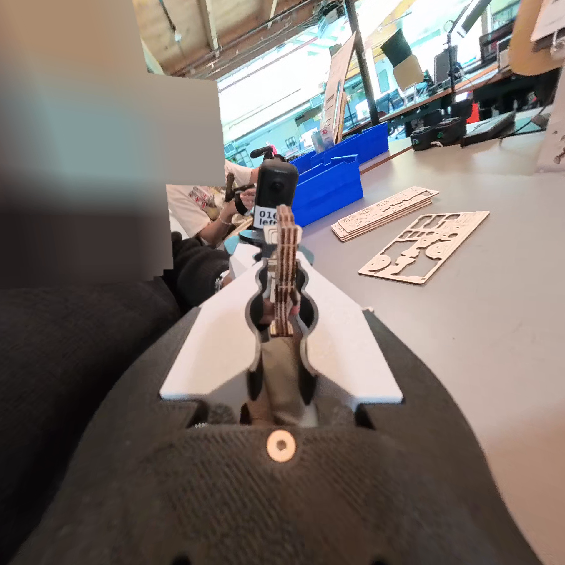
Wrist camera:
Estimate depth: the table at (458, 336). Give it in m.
approximately 0.19 meters
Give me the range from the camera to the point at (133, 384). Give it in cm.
approximately 7 centimeters
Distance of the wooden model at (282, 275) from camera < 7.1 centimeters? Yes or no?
no
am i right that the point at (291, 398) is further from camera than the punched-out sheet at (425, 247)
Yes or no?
no
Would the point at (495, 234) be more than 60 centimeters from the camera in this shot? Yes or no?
no
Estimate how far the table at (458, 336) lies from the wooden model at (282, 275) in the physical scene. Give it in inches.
approximately 6 inches
